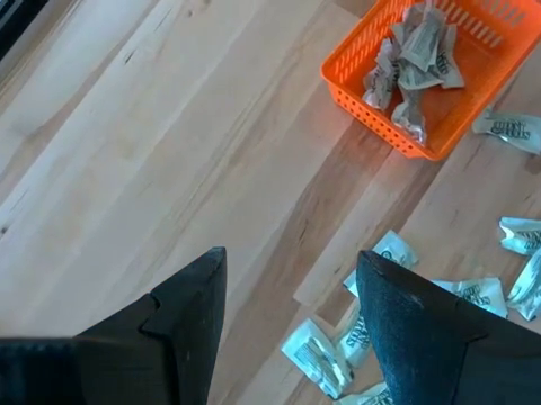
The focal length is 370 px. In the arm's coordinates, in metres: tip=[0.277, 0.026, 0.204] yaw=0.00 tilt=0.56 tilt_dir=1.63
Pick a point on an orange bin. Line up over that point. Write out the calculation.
Orange bin: at (503, 26)
Going straight down, the gripper lands at: (285, 277)
Error right in the image ≈ 0.187 m
Error up in the image ≈ 0.206 m
Image right, in the arm's axes = (cos(yaw), sin(yaw)) = (cos(0.00), sin(0.00)) = (1.000, 0.000)
Image up, in the arm's axes = (-sin(yaw), cos(yaw)) = (0.000, 1.000)
Move = error right · image right + error up · image up = 0.187 · (1.000, 0.000) + 0.206 · (0.000, 1.000) = (0.187, 0.206) m
Goal = tip + move = (0.277, 0.026) + (0.187, 0.206) = (0.464, 0.232) m
Length of the move = √(0.187² + 0.206²) = 0.278 m
Already lined up (within 0.02 m)? 0.278 ≥ 0.02, so no
